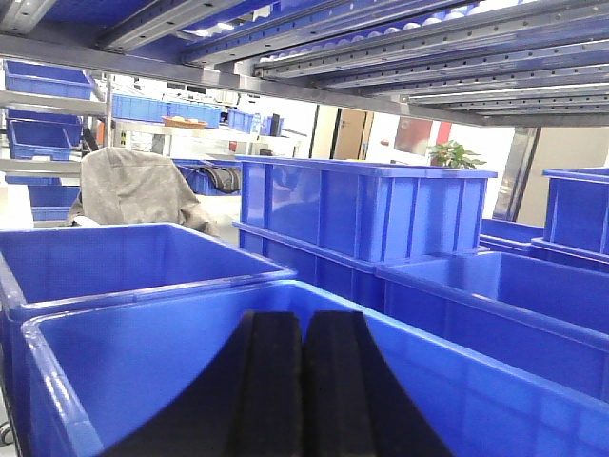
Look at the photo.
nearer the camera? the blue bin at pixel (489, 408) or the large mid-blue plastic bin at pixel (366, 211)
blue bin

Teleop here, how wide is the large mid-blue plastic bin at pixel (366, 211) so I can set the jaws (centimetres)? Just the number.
15.9

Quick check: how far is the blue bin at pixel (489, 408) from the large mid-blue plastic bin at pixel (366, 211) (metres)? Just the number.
0.409

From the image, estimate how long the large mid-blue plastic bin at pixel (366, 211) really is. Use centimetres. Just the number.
49.2

